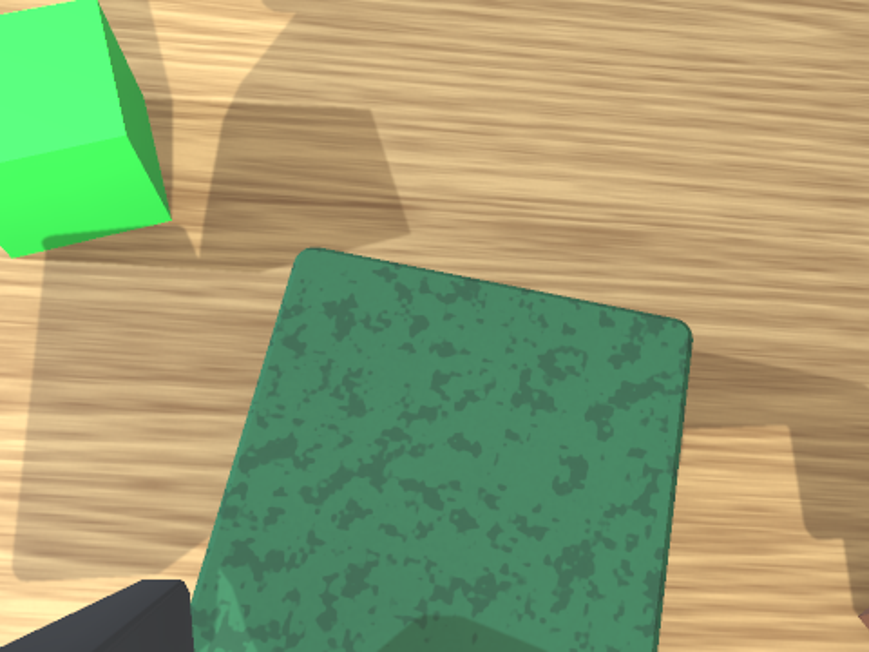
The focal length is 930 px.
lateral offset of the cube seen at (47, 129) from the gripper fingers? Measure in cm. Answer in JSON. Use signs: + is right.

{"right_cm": -8.3}

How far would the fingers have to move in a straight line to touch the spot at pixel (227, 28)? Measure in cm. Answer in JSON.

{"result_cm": 14.0}

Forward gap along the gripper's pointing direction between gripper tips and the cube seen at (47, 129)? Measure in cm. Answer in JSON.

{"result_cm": 4.9}

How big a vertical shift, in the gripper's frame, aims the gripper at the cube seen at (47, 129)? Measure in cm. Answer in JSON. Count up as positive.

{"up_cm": 5.5}

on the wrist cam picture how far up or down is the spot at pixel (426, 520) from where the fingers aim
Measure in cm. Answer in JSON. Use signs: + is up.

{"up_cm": 0.5}

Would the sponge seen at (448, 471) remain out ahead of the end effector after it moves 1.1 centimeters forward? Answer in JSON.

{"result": true}

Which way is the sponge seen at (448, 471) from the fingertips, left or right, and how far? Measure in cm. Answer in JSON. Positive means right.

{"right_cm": -2.2}

